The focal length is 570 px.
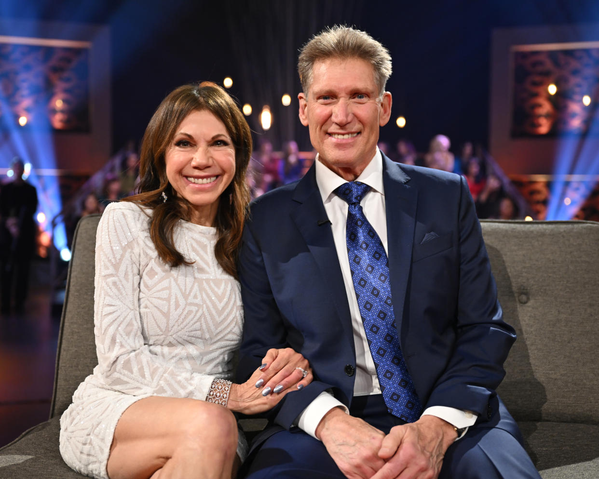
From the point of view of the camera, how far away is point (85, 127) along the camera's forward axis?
7.34 m

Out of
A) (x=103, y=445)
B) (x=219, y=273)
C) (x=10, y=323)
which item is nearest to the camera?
(x=103, y=445)

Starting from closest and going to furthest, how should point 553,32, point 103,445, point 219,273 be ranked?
point 103,445, point 219,273, point 553,32

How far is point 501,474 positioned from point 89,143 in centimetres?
703

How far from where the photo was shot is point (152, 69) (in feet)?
24.7

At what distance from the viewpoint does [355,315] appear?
1.62m

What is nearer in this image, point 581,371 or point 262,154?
point 581,371

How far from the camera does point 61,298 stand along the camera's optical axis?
6.62m

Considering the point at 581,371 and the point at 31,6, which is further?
the point at 31,6

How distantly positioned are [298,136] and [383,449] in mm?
6781

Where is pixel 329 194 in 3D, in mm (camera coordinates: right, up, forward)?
(89, 134, 1714)

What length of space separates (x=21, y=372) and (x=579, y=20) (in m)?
7.29

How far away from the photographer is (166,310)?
163 centimetres

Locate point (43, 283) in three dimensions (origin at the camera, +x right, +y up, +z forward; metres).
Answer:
(-3.31, -0.57, 7.38)

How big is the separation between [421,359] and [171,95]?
3.55 ft

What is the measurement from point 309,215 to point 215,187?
1.01 ft

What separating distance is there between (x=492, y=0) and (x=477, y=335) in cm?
696

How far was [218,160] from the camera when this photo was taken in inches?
68.3

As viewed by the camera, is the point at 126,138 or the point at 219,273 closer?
the point at 219,273

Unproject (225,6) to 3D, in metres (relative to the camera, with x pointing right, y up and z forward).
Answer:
(-0.98, 3.09, 7.53)

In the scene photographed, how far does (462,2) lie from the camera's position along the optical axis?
740 cm

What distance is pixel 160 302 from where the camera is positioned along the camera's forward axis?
1627mm

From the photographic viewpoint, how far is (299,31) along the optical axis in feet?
25.2
